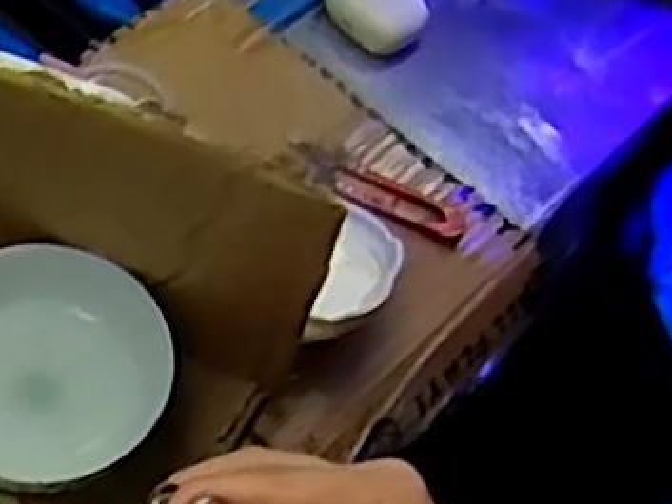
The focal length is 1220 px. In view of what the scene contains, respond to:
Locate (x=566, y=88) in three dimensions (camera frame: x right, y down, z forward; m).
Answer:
(0.135, -0.098, 0.766)

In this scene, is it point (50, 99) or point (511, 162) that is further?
point (511, 162)

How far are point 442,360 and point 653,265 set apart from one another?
1.125 feet

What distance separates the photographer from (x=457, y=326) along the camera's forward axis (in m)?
0.635

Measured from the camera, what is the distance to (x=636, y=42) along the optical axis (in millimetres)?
807

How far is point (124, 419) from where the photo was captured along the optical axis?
507mm

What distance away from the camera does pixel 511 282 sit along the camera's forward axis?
2.149 ft

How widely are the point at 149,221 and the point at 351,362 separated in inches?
5.89

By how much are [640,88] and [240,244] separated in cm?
38.7

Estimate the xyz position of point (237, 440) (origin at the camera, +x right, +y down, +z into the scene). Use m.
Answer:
(-0.046, 0.088, 0.566)

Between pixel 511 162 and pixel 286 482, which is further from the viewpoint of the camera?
pixel 511 162

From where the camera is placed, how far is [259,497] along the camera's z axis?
404 millimetres

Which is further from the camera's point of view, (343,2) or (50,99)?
(343,2)

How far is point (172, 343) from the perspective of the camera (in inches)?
20.44

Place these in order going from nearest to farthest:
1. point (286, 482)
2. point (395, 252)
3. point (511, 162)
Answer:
point (286, 482) < point (395, 252) < point (511, 162)

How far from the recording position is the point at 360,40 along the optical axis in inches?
29.02

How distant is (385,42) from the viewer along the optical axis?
0.731 meters

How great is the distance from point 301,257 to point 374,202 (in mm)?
187

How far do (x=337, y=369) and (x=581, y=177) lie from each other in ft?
0.690

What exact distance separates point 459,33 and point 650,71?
12.2cm

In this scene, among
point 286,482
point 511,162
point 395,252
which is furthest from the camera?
point 511,162

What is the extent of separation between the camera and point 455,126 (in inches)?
29.13

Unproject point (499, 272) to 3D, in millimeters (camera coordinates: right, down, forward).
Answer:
(81, 11, 646)
